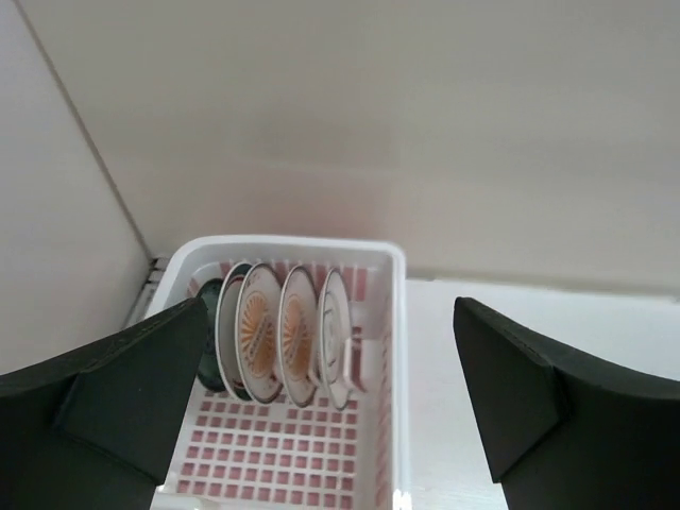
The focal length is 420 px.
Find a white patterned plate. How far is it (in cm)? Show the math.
Pixel: (335, 338)
Opposite edges: (334, 268), (334, 405)
Apparent span = 405 − 268 = 137 px
True span ≈ 17.6 cm
Depth = focal length × true span / apparent span = 420 × 17.6 / 137 = 54.0 cm
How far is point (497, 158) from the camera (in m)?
0.54
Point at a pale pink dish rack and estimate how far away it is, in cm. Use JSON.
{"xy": [393, 318], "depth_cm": 50.3}
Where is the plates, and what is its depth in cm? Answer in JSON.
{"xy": [283, 336], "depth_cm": 49.3}
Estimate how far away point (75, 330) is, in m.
0.60
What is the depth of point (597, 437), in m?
0.07
